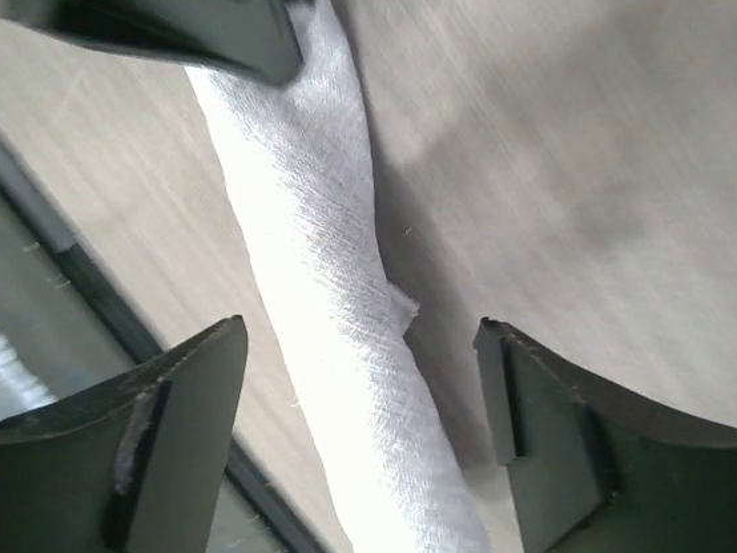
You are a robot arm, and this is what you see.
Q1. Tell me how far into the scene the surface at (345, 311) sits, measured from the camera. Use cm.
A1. 18.8

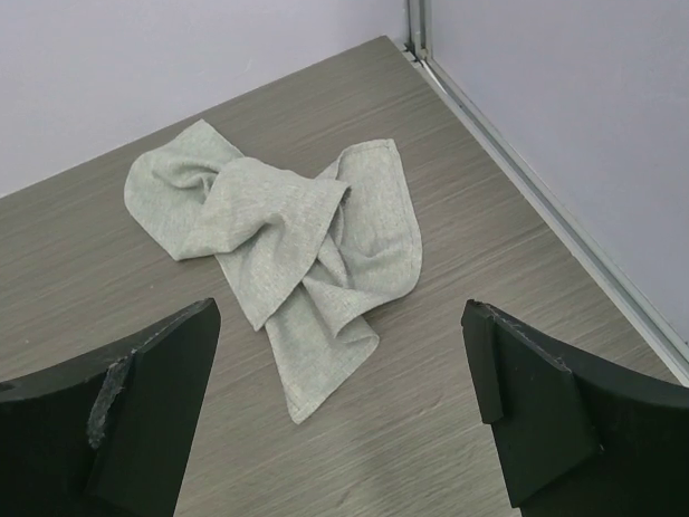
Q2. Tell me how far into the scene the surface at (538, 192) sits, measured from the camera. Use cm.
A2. 49.4

